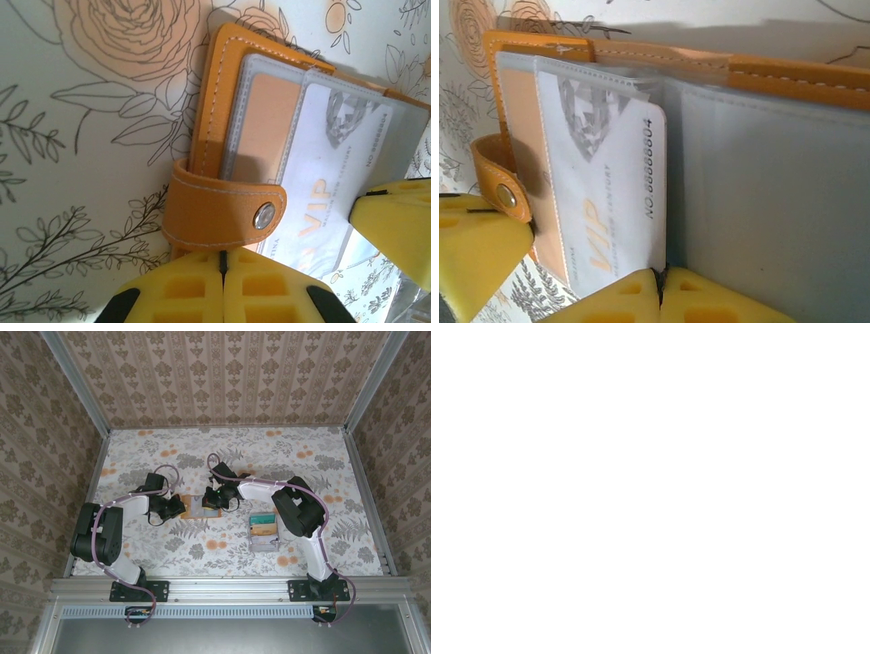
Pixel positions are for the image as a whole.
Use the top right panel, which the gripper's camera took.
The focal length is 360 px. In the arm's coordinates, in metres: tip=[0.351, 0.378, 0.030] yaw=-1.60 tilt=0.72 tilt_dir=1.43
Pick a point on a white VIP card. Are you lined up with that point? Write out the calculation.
White VIP card: at (603, 180)
Spot straight below the gripper: (692, 259)
Offset right in the image ≈ -0.018 m
Offset up in the image ≈ 0.026 m
Image right, in the arm's axes = (cos(yaw), sin(yaw)) = (cos(-1.60), sin(-1.60)) = (-0.029, -1.000)
Image up, in the arm's axes = (-sin(yaw), cos(yaw)) = (1.000, -0.029)
Move = offset right × image right + offset up × image up = -0.018 × (-0.029, -1.000) + 0.026 × (1.000, -0.029) = (0.027, 0.017) m
Target = tip + move = (0.351, 0.378) + (0.027, 0.017) = (0.378, 0.395) m
Length of the move = √(0.027² + 0.017²) = 0.032 m
Lined up (within 0.02 m)? 0.032 ≥ 0.02, so no
